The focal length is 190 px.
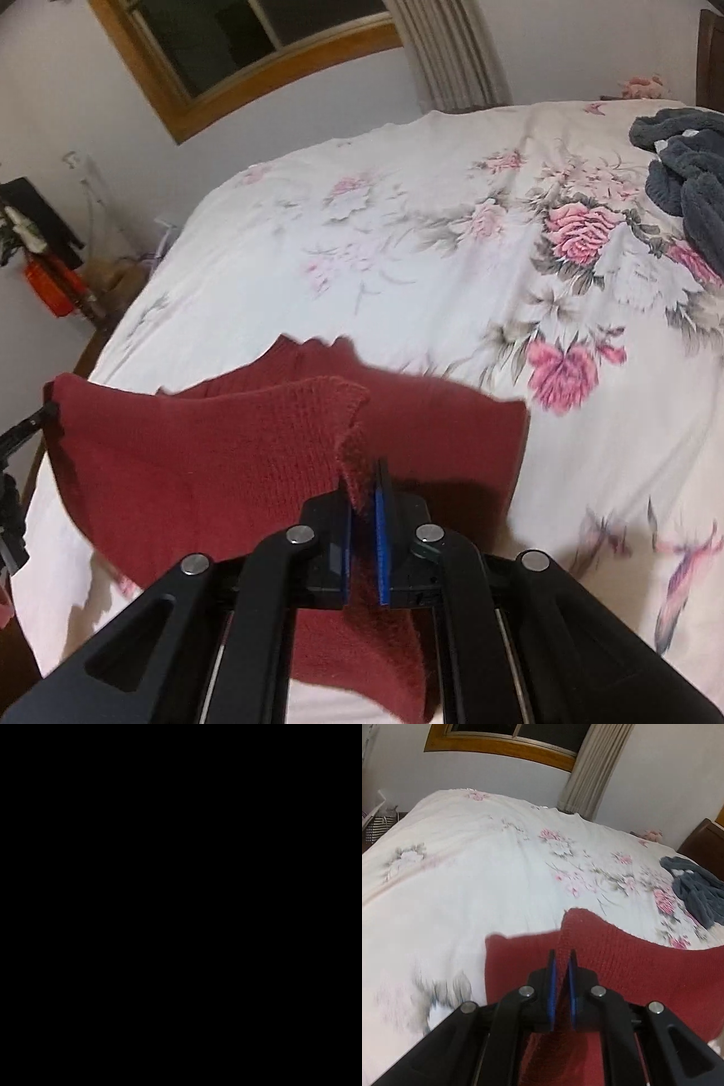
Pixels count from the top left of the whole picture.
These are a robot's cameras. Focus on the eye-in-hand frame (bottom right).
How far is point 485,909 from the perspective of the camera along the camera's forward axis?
406 millimetres

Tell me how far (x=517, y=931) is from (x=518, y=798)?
1478 mm

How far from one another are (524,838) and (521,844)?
64 millimetres

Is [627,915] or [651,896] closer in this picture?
[627,915]

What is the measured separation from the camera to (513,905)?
17.48 inches

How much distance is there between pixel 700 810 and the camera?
117.1 centimetres

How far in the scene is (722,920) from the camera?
649 mm

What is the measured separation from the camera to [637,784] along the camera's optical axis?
4.321ft

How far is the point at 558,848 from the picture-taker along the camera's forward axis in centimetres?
74.4

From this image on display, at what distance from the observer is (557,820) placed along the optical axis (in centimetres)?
97.7

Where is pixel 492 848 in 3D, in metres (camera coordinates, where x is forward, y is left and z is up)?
(0.597, 0.171, 0.191)

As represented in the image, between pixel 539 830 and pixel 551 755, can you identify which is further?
pixel 551 755

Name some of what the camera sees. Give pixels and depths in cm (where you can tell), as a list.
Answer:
- bed (469, 881): 45.5 cm
- red knit sweater (636, 966)

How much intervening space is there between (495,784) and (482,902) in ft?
4.711

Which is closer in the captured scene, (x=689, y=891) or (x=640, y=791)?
(x=689, y=891)

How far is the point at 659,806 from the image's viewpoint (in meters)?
1.432

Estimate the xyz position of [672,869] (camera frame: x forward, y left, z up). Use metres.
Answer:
(0.935, -0.782, 0.223)

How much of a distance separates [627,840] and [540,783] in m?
0.907
